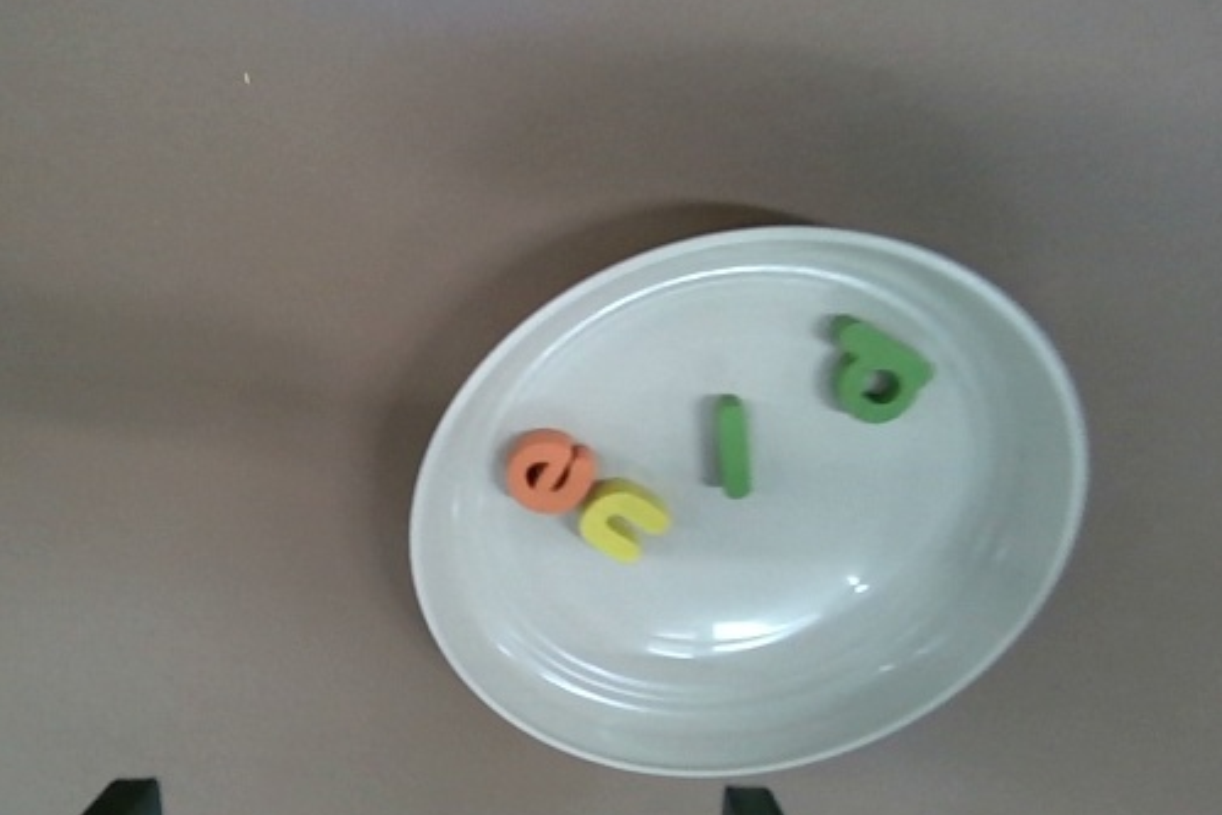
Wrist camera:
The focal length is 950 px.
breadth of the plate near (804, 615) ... 19.4 cm
